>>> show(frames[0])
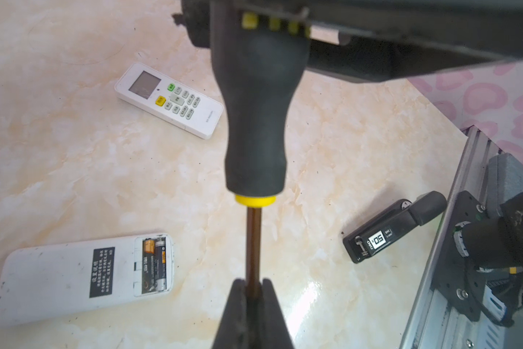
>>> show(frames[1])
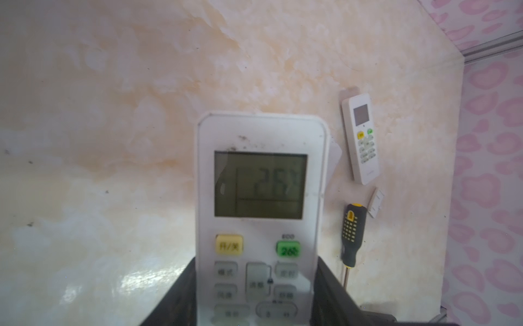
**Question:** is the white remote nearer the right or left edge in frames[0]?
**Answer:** left

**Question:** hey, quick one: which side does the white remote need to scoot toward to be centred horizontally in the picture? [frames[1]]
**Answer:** left

